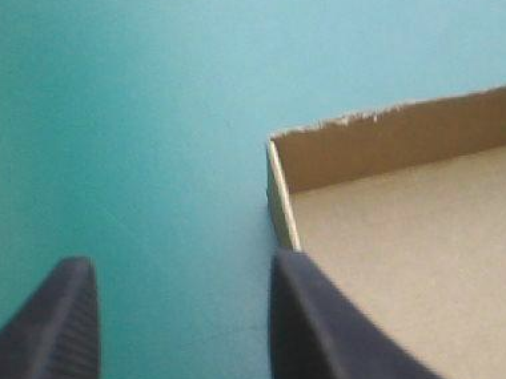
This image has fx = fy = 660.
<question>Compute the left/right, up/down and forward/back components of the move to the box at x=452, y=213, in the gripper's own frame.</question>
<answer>Right 18.2 cm, down 13.5 cm and forward 28.5 cm</answer>
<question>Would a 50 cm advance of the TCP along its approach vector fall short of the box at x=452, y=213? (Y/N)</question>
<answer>N</answer>
